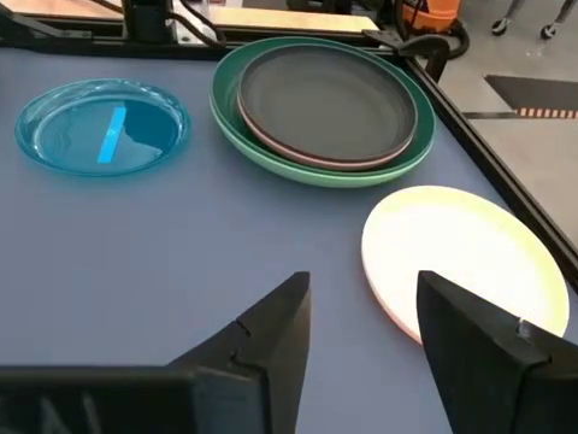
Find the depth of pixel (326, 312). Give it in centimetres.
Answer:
Roughly 30.1 centimetres
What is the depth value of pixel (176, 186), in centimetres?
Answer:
Roughly 37.2 centimetres
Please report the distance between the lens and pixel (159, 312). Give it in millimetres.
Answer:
Roughly 286 millimetres
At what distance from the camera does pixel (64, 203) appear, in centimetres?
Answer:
Roughly 34.3 centimetres
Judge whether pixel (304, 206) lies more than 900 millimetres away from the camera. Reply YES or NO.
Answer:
NO
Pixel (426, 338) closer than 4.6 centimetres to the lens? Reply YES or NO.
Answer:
NO
